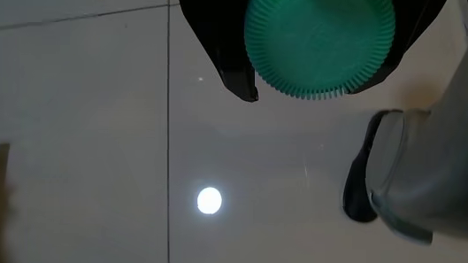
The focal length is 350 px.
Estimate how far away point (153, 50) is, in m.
0.612
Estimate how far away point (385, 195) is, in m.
0.256
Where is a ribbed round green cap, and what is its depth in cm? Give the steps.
Location: (319, 22)
Edge pixels: (245, 19), (394, 19)
Size in the image = 394 - 245 = 149 px
True size ≈ 3.0 cm
Depth = focal length × true size / size in the image = 350 × 3.0 / 149 = 7.0 cm
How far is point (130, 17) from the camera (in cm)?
62.0
